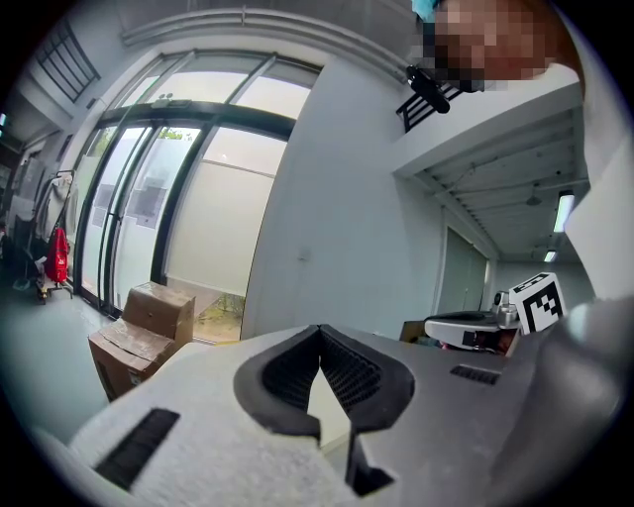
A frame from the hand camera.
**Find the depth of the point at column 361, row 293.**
Roughly 133.5 centimeters.

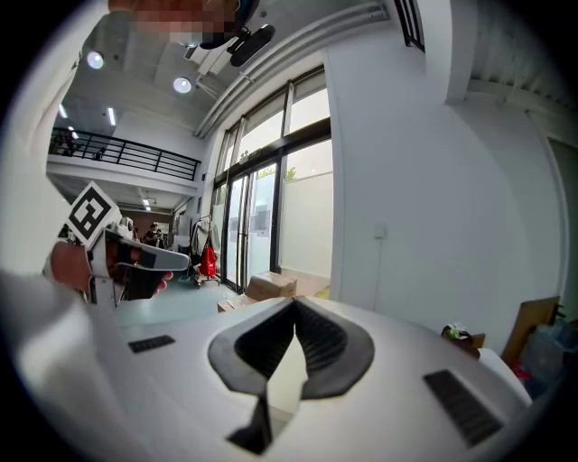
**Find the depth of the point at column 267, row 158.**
Roughly 223.4 centimeters.

